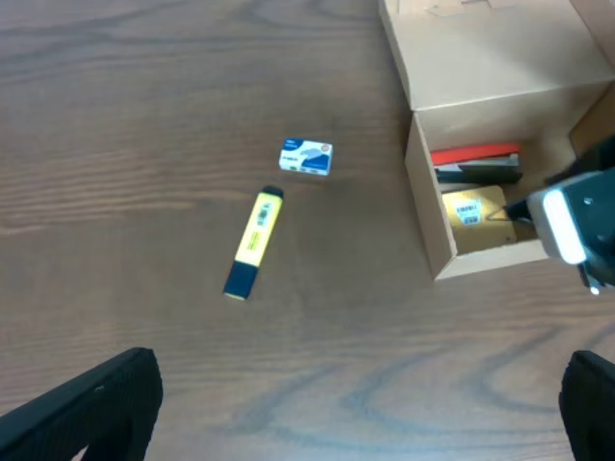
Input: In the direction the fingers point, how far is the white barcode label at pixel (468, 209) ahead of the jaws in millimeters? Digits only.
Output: 328
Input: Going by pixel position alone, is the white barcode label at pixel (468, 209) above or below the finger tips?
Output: above
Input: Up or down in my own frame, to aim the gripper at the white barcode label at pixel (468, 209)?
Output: down
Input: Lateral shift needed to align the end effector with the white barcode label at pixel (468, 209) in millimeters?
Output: 112 right
